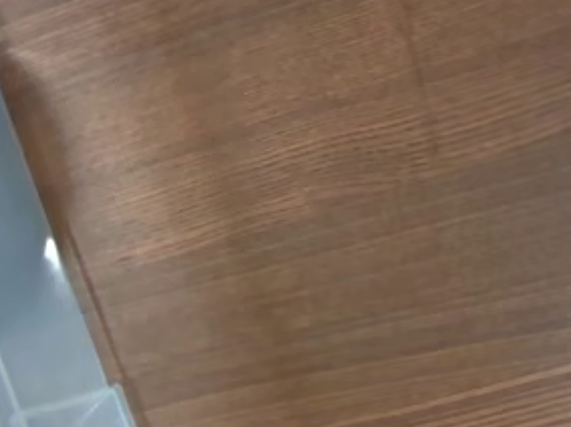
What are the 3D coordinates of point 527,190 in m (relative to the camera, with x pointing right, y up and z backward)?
(0.125, 0.012, -0.335)

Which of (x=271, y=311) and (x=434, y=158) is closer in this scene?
(x=434, y=158)

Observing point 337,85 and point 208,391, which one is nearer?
point 337,85

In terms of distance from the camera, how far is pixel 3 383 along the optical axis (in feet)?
0.887

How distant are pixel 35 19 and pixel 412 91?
20.9cm

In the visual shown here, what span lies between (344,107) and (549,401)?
0.191 meters

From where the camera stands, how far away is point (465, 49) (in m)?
0.327

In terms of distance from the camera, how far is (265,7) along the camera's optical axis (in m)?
0.337

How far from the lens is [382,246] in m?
0.350

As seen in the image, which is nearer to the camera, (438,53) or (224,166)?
(438,53)

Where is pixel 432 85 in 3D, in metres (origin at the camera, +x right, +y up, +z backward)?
(0.076, 0.066, -0.332)

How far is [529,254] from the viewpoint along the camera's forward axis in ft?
1.117

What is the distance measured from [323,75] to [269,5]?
0.154 ft

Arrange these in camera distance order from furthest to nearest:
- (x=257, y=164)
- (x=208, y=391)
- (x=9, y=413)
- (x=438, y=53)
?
(x=208, y=391) → (x=257, y=164) → (x=438, y=53) → (x=9, y=413)

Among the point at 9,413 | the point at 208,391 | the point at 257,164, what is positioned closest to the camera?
the point at 9,413

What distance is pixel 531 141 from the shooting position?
0.330 meters

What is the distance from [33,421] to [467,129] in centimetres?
24.4

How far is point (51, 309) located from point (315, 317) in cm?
13.7

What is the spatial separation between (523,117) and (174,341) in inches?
8.85

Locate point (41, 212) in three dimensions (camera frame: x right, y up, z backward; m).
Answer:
(-0.136, 0.001, -0.368)

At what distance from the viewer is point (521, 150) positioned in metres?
0.332

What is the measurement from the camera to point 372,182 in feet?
1.133

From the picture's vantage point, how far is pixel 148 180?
1.188ft
